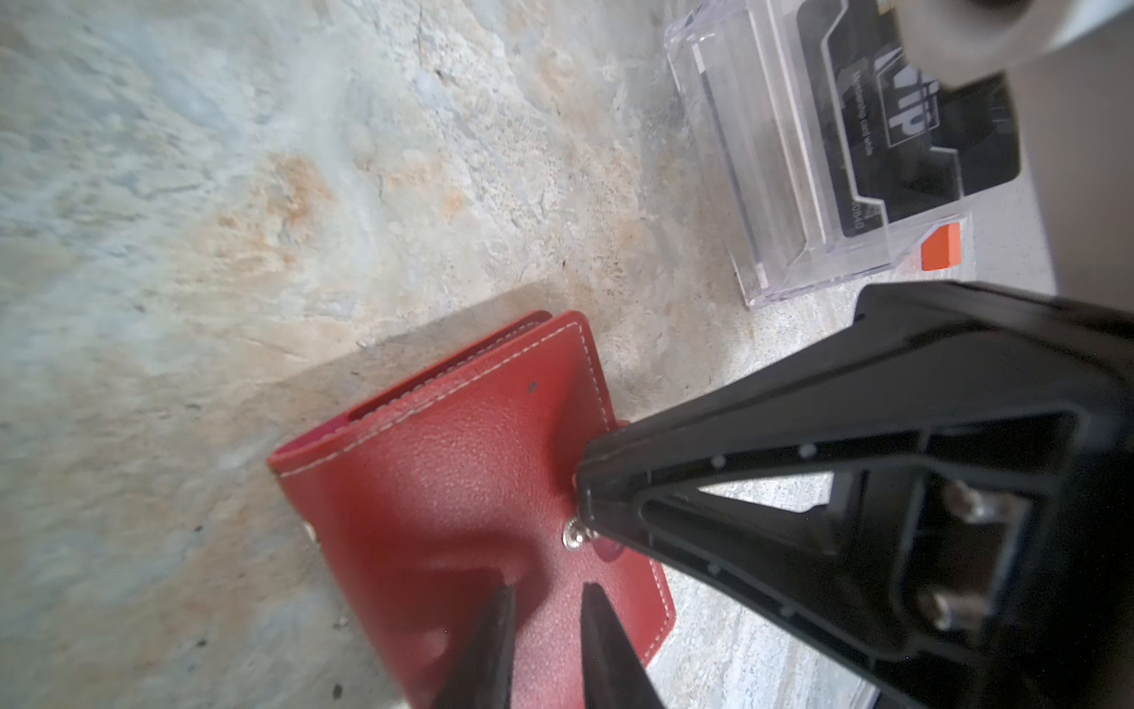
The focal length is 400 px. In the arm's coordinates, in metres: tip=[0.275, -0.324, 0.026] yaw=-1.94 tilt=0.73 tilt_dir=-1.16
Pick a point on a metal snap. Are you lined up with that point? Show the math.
Metal snap: pixel (573, 536)
Where the gripper would land if lowered straight down: (518, 583)
Error right in the image: about 0.018 m
Error up in the image: about 0.008 m
Image right, in the arm's axes = (cos(yaw), sin(yaw)) = (cos(-1.94), sin(-1.94)) = (-0.361, -0.933)
Image up, in the arm's axes = (-sin(yaw), cos(yaw)) = (0.933, -0.361)
Move = error right * image right + error up * image up = 0.018 * (-0.361, -0.933) + 0.008 * (0.933, -0.361) = (0.001, -0.020) m
Goal = tip + move = (0.275, -0.324) + (0.001, -0.020) = (0.276, -0.344) m
Distance to move = sqrt(0.001^2 + (-0.020)^2) = 0.02002 m
Lined up (within 0.02 m)? 0.02002 >= 0.02, so no
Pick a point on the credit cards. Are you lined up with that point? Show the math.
Credit cards: pixel (908, 123)
Where the gripper would land if lowered straight down: (518, 583)
Error right in the image: about 0.141 m
Error up in the image: about 0.140 m
Image right, in the arm's axes = (cos(yaw), sin(yaw)) = (cos(-1.94), sin(-1.94)) = (-0.361, -0.933)
Image up, in the arm's axes = (-sin(yaw), cos(yaw)) = (0.933, -0.361)
Move = error right * image right + error up * image up = 0.141 * (-0.361, -0.933) + 0.140 * (0.933, -0.361) = (0.080, -0.182) m
Goal = tip + move = (0.275, -0.324) + (0.080, -0.182) = (0.355, -0.506) m
Distance to move = sqrt(0.080^2 + (-0.182)^2) = 0.199 m
Lined up (within 0.02 m)? 0.199 >= 0.02, so no
